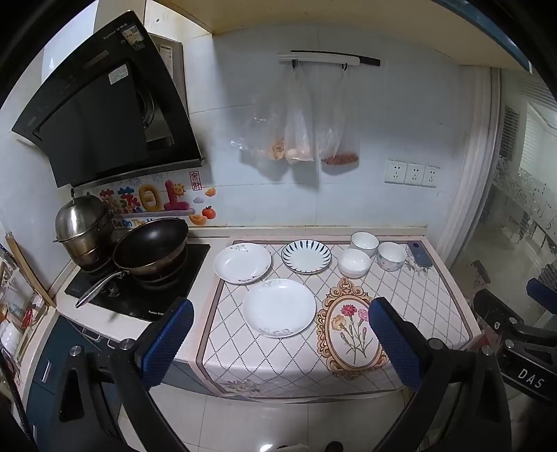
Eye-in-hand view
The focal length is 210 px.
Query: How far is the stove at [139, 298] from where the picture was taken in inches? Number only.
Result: 23.8
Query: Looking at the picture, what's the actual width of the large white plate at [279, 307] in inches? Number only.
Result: 8.4
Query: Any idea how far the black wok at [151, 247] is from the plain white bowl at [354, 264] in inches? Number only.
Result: 30.2
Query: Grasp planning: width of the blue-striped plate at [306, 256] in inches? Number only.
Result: 7.1
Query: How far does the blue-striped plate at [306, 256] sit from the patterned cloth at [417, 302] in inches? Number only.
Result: 17.1
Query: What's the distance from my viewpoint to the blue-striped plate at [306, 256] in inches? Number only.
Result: 30.9
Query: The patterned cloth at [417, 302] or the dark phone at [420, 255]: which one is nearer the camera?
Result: patterned cloth
